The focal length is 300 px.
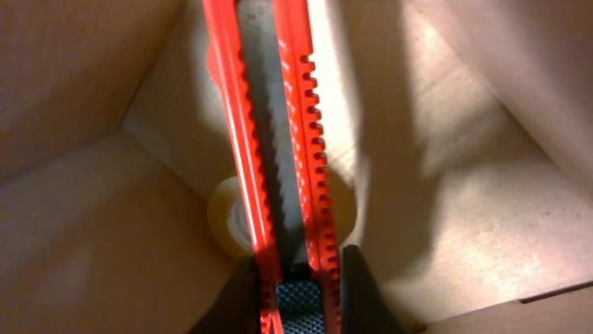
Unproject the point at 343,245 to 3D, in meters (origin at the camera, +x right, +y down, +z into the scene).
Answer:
(0.023, 0.037, 0.141)

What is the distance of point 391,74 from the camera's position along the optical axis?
0.331ft

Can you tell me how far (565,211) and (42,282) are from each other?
184 millimetres

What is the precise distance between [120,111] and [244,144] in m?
0.095

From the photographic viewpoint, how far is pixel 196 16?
0.368ft

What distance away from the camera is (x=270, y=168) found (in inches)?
3.09

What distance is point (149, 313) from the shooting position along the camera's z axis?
121mm

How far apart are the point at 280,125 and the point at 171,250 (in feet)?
0.323

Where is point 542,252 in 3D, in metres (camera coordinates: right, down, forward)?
(0.096, 0.033, 0.115)

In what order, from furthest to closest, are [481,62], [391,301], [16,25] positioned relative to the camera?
1. [391,301]
2. [481,62]
3. [16,25]

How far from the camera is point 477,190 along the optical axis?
4.36 inches

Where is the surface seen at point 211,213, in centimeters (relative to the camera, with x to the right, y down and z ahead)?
(-4.1, 2.4, 15.0)

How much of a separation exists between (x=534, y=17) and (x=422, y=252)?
3.72 inches

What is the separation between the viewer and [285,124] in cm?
7.5

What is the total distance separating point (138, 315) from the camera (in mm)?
119

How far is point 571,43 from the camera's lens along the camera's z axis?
80mm

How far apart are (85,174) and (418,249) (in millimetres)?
149

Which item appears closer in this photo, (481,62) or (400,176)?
(481,62)

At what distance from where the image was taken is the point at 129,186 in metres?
0.141

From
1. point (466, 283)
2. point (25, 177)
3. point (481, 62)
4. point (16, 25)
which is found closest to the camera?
point (16, 25)

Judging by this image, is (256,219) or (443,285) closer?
(256,219)

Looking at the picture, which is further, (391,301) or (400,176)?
(391,301)

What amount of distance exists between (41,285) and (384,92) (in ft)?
0.444
